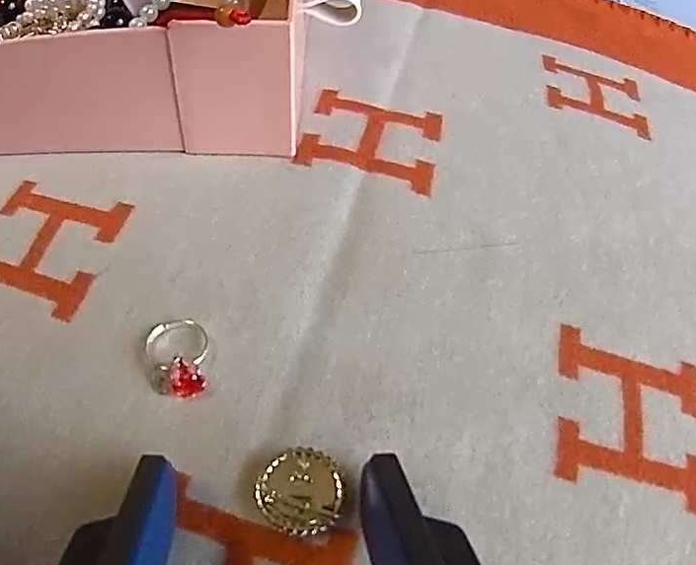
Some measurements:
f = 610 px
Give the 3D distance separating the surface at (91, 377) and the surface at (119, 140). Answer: 0.086 metres
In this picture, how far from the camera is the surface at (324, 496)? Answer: 0.122 metres
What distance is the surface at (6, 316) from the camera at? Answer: 0.147 metres
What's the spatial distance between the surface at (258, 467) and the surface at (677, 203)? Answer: 0.170 metres
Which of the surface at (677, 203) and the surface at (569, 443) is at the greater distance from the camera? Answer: the surface at (677, 203)
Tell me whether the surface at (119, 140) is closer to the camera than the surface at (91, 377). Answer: no
